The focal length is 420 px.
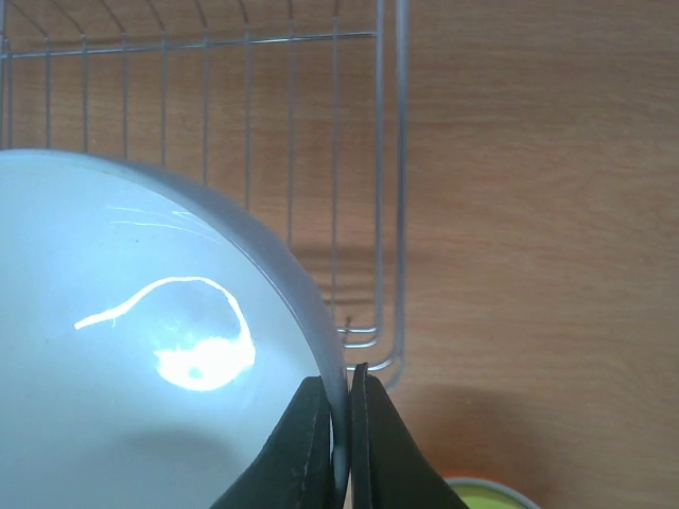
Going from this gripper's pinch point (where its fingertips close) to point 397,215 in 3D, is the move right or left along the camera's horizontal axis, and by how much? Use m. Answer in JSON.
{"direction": "right", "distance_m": 0.042}

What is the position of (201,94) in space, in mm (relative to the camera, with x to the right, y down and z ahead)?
(-102, -118, 312)

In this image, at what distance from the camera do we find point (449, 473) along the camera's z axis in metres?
0.285

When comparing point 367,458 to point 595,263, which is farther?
point 595,263

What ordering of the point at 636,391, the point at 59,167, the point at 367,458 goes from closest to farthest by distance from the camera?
the point at 367,458 < the point at 59,167 < the point at 636,391

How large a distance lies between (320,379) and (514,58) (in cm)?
28.3

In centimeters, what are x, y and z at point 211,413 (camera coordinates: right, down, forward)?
(-4.2, 5.4, 13.8)

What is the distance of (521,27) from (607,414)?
26.7 cm

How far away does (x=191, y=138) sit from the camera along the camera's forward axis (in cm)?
31.2

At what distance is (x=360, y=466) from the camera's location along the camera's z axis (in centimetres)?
6.1

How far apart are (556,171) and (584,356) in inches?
4.94

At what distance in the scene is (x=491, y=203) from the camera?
0.933 feet

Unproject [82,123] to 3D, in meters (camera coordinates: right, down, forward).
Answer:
(-0.199, -0.100, 0.324)

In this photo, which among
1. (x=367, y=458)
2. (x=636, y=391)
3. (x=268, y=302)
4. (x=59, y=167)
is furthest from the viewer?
(x=636, y=391)

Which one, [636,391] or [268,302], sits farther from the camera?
[636,391]

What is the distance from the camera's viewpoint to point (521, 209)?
282mm

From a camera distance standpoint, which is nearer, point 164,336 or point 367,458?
point 367,458

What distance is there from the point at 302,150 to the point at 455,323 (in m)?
0.163

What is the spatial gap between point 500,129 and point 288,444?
276 mm

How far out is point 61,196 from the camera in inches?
4.30

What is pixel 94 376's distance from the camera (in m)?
0.135

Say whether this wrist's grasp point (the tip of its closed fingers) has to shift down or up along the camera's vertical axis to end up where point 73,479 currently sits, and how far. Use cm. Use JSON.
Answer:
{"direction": "down", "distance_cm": 3.7}

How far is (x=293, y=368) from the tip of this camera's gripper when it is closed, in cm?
3.2

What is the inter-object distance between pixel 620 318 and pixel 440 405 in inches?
5.19

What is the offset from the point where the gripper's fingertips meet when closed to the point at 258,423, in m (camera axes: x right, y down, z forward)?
(-0.026, 0.021, 0.037)

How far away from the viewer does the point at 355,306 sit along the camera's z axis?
0.295 m

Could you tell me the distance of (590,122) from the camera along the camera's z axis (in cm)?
27.7
